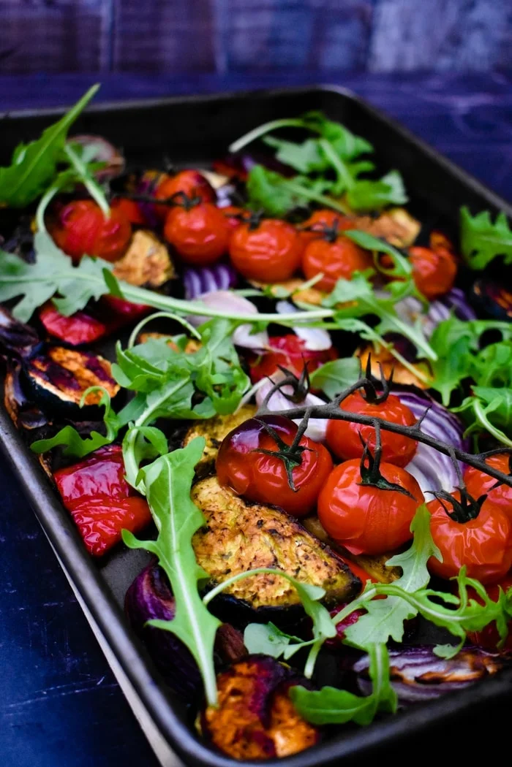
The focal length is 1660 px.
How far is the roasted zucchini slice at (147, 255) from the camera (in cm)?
56.4
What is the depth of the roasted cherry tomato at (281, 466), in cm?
47.3
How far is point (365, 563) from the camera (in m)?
0.471
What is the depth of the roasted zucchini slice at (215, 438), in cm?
49.9
